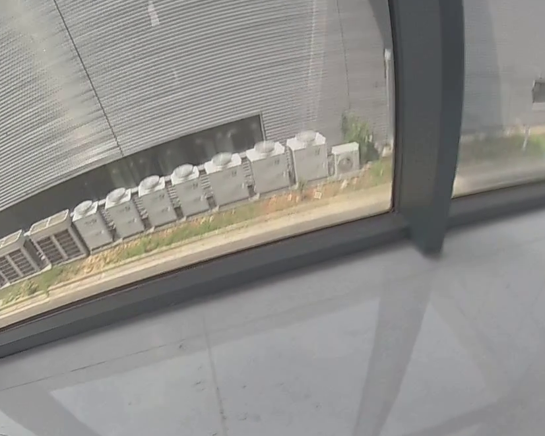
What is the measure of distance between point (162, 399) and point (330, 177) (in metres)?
0.717

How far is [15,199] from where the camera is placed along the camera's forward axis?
2.411ft

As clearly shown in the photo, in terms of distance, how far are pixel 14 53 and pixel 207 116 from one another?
45.4 centimetres

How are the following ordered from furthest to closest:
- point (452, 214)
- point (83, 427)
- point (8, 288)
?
1. point (452, 214)
2. point (8, 288)
3. point (83, 427)

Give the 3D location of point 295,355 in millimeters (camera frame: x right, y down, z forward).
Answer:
(60, 300, 740)

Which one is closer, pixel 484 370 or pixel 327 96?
pixel 484 370

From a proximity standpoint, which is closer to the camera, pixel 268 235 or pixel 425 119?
pixel 425 119

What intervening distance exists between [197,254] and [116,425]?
1.696ft

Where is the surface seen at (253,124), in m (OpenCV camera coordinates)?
(-0.041, -0.224, 0.859)

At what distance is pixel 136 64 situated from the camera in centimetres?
71.9

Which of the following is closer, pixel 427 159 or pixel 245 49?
pixel 245 49

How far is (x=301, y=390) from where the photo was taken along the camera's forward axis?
2.165 feet

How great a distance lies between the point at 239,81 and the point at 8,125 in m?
0.538

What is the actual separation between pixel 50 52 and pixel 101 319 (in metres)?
0.703

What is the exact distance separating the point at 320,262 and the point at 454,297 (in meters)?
0.367

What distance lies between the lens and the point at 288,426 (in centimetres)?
59.2

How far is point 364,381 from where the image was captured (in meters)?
0.666

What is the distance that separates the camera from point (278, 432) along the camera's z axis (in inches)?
22.93

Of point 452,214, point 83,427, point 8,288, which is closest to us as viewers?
point 83,427

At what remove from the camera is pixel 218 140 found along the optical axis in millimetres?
848

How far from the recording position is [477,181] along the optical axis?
3.650 feet

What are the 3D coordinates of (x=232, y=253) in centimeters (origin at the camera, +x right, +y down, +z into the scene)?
(-11.3, 10.0, 99.4)

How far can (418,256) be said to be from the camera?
0.980 metres
